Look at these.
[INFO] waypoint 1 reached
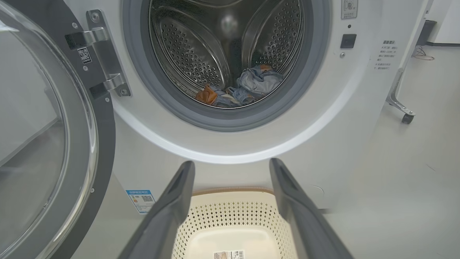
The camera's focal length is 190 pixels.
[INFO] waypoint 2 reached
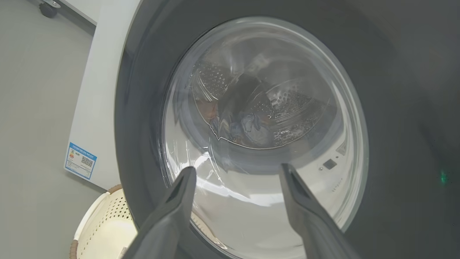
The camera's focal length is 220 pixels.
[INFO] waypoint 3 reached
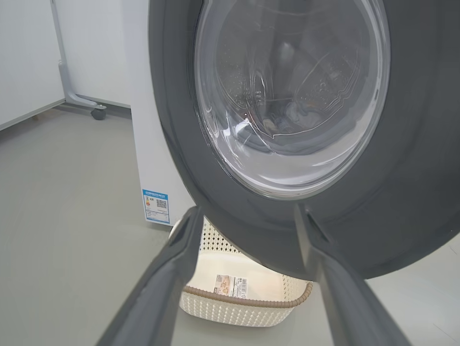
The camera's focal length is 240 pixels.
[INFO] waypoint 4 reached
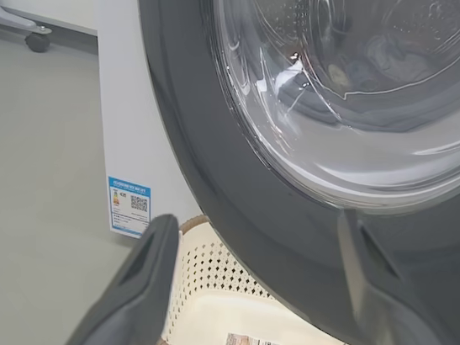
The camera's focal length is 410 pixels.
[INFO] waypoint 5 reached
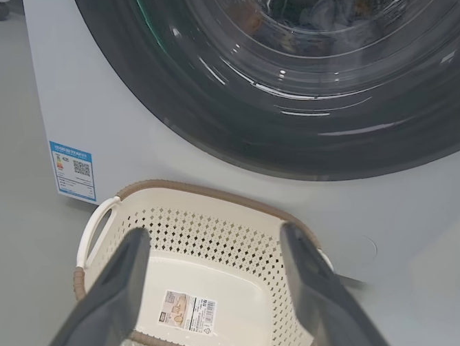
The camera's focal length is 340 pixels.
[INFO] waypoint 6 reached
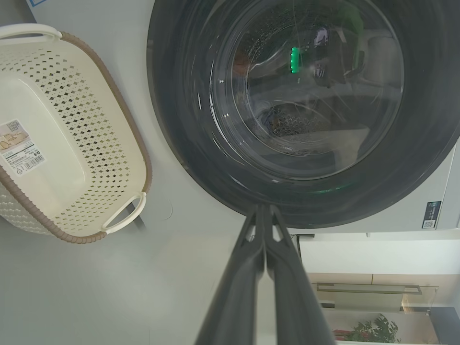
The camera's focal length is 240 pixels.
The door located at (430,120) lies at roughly 0.285 metres from the camera.
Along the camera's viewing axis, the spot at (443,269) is 2.649 metres out.
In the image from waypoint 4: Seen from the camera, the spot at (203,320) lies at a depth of 0.573 metres.
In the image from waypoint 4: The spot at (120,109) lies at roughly 0.521 metres from the camera.
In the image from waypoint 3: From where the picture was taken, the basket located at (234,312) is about 0.405 metres away.
